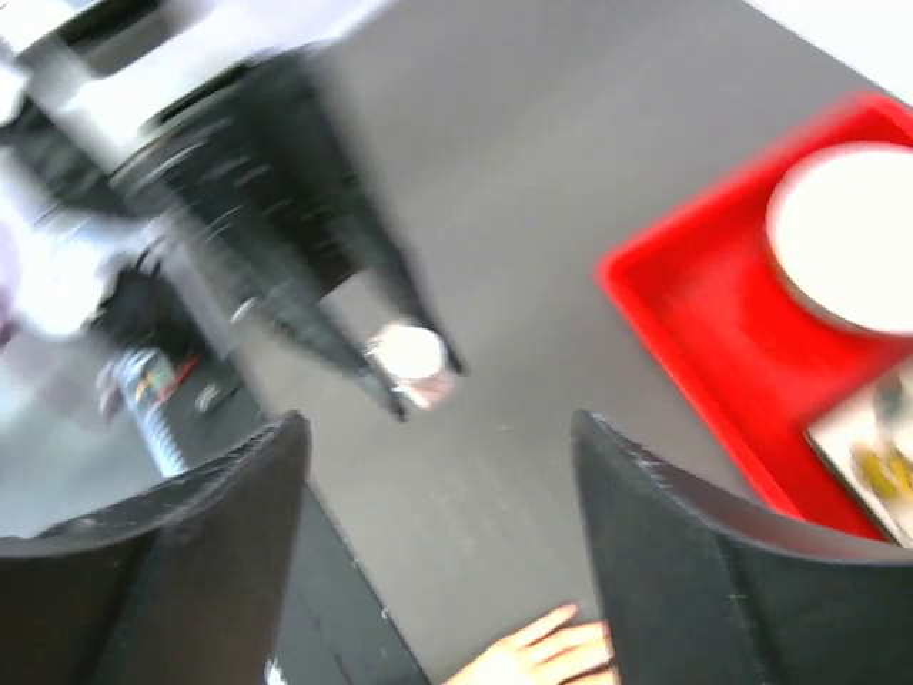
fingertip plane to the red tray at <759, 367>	22.8 centimetres
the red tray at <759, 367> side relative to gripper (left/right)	right
